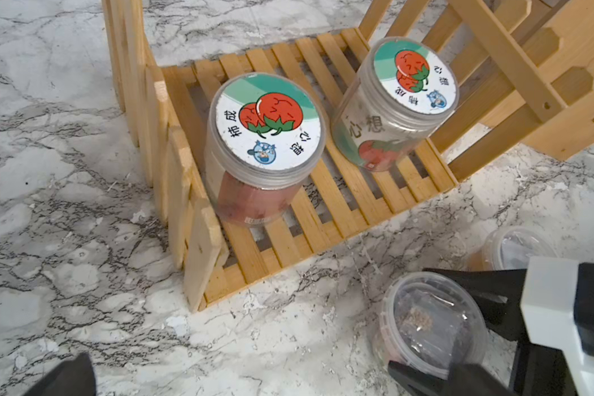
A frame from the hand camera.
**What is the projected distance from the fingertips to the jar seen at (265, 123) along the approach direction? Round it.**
18 centimeters

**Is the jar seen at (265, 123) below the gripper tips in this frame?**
no

